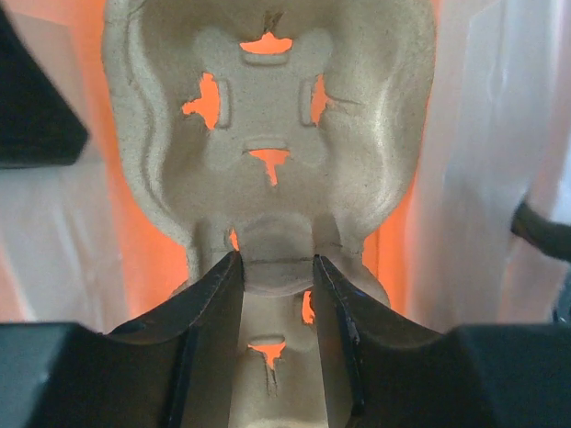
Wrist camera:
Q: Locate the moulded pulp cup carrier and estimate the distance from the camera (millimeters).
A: <270, 106>, 154 mm
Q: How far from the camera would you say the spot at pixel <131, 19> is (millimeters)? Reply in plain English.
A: Maybe 105 mm.
